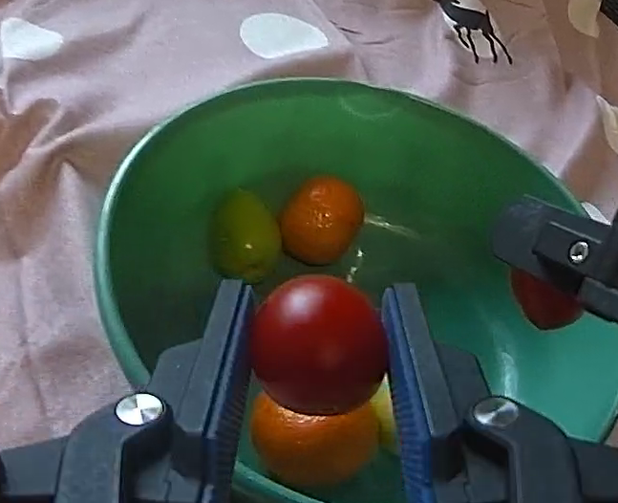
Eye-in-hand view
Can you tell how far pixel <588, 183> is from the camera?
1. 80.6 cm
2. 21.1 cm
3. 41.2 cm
3
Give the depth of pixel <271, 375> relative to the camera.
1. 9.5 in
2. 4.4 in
2
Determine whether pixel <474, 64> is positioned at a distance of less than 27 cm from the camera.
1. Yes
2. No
2
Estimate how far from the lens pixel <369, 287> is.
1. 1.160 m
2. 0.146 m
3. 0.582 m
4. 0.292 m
4
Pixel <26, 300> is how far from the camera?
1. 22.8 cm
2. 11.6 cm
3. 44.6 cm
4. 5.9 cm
1
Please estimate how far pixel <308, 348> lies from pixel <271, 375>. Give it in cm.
1.0 cm
